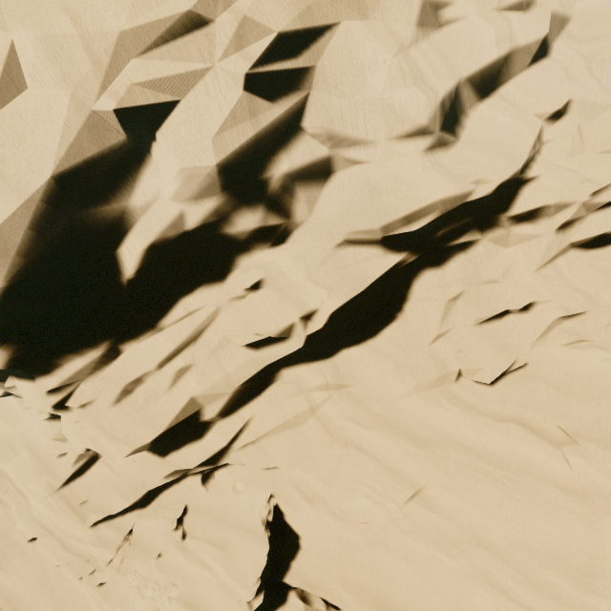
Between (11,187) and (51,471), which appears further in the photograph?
(51,471)

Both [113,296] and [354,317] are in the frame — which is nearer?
[113,296]

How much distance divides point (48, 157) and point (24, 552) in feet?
53.7

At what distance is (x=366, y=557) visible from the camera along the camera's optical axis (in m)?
8.38

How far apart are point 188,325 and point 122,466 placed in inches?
271

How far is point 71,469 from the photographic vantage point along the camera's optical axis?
10.5m

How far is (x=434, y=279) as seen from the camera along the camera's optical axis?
7781 mm

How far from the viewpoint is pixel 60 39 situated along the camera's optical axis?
4477mm

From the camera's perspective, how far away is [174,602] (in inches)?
368

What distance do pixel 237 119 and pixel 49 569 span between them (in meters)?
17.3

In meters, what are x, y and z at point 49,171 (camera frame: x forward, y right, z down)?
(4.90, -4.11, -2.15)

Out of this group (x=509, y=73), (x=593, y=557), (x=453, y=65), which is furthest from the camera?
(x=593, y=557)

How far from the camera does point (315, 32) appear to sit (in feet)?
16.2

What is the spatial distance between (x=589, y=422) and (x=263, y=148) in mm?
10109

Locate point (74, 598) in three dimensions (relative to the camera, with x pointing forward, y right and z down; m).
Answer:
(11.36, -8.57, 10.88)

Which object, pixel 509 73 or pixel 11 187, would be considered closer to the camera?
pixel 11 187

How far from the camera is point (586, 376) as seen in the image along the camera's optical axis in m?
7.92

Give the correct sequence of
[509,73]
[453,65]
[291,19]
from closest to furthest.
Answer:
[291,19], [453,65], [509,73]

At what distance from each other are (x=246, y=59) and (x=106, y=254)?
4.35 m

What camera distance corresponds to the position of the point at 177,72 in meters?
4.73

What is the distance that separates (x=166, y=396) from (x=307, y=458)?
4.59m

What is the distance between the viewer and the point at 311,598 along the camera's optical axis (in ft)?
32.0

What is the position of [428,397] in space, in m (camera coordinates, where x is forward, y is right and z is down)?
(9.02, 3.62, 2.72)
